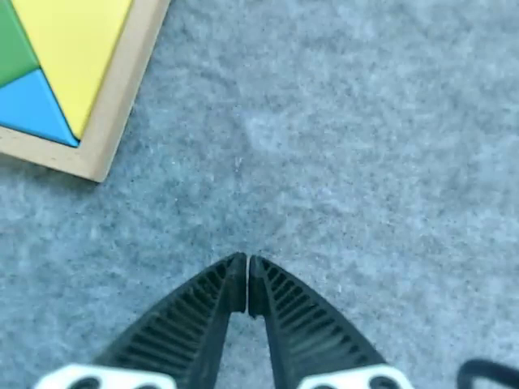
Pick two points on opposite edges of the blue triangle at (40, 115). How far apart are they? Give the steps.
Actual size ~ 1.9 cm
Endpoints: (13, 129), (59, 106)
Apparent size = sqrt((59 - 13)**2 + (129 - 106)**2) = 51 px
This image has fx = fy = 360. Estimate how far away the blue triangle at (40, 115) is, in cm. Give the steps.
Depth = focal length * actual size / apparent size = 360 * 1.9 / 51 = 13.4 cm
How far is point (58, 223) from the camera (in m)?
0.138
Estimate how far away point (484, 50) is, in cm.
14.6
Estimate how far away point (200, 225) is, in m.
0.137
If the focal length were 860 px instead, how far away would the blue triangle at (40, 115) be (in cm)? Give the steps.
Depth = focal length * actual size / apparent size = 860 * 1.9 / 51 = 32.0 cm
